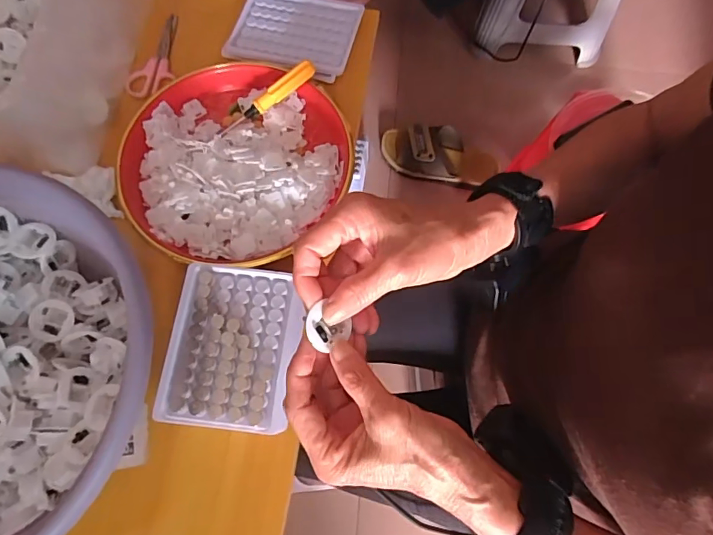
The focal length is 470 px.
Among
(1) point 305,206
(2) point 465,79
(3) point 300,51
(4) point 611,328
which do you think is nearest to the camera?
(4) point 611,328

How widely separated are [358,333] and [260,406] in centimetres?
11.8

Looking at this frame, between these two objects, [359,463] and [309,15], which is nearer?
[359,463]

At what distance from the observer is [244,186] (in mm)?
442

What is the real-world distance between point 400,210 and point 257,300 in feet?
0.552

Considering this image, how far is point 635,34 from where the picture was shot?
5.515 ft

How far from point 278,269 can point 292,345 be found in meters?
0.066

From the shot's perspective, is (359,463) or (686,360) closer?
(686,360)

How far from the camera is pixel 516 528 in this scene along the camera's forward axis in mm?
263

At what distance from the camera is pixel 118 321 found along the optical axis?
38.7 centimetres

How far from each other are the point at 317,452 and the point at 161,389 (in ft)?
0.551

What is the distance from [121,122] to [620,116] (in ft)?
1.524

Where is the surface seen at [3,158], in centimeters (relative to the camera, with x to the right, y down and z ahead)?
(-34.3, -10.5, 45.5)

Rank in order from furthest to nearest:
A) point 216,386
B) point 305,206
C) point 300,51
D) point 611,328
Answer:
1. point 300,51
2. point 305,206
3. point 216,386
4. point 611,328

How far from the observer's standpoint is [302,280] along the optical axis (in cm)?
28.5

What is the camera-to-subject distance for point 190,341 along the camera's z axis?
1.248ft

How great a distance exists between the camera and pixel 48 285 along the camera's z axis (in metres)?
0.380

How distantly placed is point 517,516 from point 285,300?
0.230 metres

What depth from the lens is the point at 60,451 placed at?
0.333 m

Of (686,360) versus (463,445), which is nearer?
(686,360)

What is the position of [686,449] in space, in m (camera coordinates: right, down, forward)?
(0.147, 0.081, 0.208)

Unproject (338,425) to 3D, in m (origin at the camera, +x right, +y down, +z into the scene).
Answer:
(-0.011, 0.099, 0.293)

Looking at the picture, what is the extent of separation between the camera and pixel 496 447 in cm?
32.1
